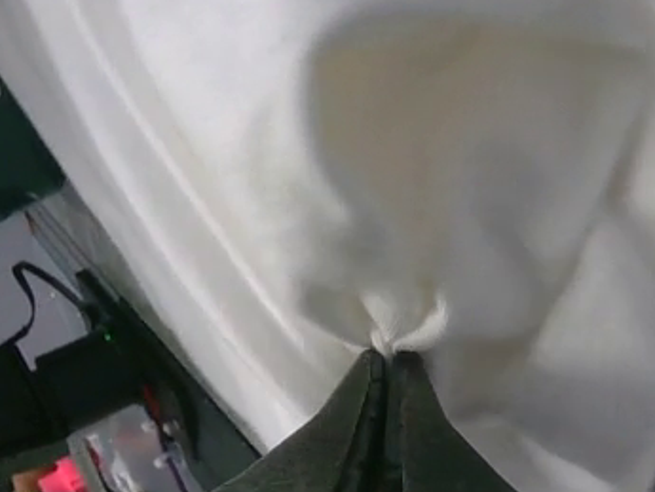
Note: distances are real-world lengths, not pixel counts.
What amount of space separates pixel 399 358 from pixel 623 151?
53 mm

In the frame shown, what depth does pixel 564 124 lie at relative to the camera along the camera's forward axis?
0.127 m

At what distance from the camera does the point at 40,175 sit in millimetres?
536

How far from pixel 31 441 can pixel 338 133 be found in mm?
440

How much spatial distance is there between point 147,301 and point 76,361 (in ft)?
0.308

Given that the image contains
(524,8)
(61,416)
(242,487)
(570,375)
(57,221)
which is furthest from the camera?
(57,221)

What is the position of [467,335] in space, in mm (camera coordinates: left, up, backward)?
(-27, -17, -142)

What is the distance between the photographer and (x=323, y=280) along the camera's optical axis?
15.0 cm

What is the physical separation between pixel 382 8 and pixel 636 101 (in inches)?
1.79

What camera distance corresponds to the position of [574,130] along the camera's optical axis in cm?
12.6

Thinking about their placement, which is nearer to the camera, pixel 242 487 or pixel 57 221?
pixel 242 487

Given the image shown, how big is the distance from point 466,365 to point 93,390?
0.450 metres

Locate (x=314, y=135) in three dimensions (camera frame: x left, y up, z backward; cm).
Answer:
(0.2, 2.0, -13.9)

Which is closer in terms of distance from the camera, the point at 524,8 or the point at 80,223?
the point at 524,8

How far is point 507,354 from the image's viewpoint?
14.6 centimetres

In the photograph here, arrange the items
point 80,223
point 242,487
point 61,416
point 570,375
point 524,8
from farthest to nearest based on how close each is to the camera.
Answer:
point 80,223 → point 61,416 → point 570,375 → point 524,8 → point 242,487

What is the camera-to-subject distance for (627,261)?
128 millimetres

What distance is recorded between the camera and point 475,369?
0.147 meters

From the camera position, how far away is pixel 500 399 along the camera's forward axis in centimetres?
15.1

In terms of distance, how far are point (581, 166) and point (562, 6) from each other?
0.028 meters

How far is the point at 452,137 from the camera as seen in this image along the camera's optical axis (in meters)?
0.138

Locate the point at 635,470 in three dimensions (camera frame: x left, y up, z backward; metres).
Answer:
(-0.063, -0.046, -0.146)
